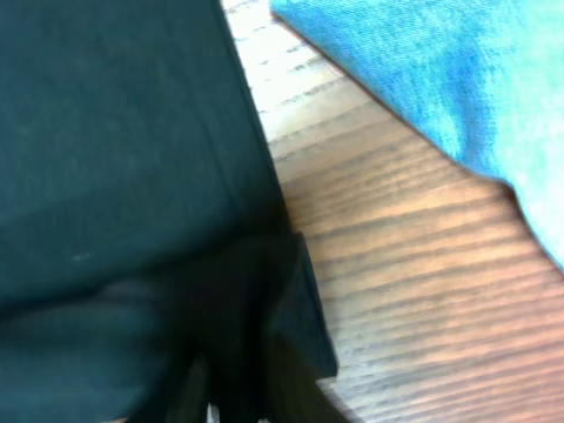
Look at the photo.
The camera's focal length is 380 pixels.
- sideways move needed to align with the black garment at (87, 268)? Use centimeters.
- From here, 6.4 centimeters left.
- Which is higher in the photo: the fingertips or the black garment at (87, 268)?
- The black garment at (87, 268) is higher in the photo.
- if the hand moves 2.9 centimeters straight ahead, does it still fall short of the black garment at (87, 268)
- yes
